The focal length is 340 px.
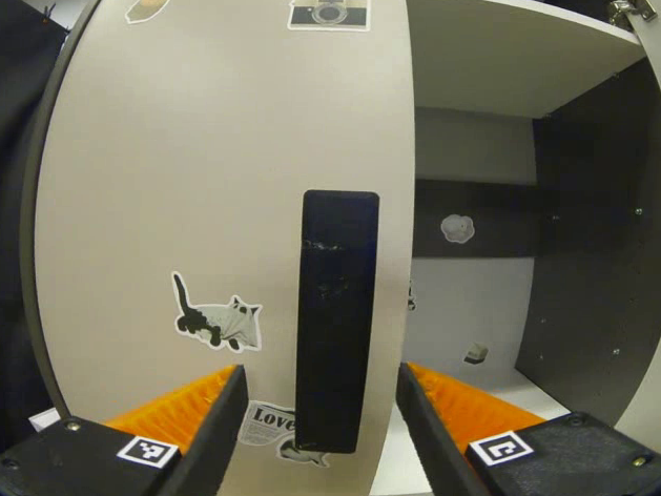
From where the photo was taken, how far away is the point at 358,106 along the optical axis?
0.487 feet

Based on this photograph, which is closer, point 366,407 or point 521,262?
point 366,407

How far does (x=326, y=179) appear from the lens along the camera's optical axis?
0.153m

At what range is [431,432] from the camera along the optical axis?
0.306 ft

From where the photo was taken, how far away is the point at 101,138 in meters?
0.159

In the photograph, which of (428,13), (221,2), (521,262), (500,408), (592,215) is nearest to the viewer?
(500,408)

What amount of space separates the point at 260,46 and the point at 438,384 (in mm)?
207

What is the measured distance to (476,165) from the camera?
43.1 centimetres

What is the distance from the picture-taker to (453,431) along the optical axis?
0.089m

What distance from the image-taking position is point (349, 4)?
0.470 ft

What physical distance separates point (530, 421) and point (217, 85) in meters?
0.218

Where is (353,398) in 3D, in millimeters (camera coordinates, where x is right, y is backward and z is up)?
(12, -159, -89)

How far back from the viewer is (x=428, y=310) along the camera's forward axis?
1.578 ft

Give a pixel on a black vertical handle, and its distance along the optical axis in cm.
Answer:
[337,319], 15.5 cm

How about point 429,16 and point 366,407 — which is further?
point 429,16

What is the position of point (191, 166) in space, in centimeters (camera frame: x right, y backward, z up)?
(-7.1, -15.7, 4.6)

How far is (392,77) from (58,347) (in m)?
0.293

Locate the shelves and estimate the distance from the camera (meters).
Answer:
[503, 46], 0.206 meters

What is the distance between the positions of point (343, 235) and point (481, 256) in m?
0.379
